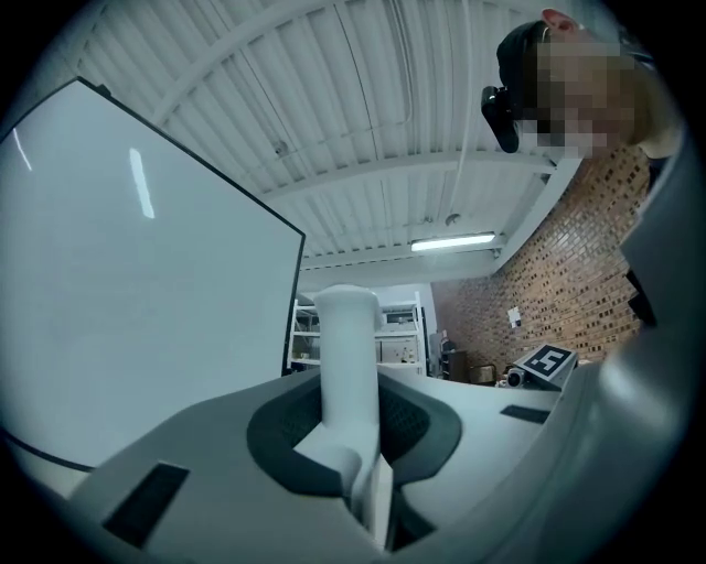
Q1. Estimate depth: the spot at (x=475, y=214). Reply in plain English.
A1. Around 2.0 metres.

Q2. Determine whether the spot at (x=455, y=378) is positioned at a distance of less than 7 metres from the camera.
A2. Yes

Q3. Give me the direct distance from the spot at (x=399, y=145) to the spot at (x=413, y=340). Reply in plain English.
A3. Roughly 2.6 metres.

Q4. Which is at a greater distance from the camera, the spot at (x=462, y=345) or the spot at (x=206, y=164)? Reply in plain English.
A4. My answer is the spot at (x=462, y=345).

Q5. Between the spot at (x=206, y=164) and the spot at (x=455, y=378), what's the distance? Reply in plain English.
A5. Approximately 5.1 metres.

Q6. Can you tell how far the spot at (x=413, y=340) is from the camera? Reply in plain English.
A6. I'd say 2.5 metres.

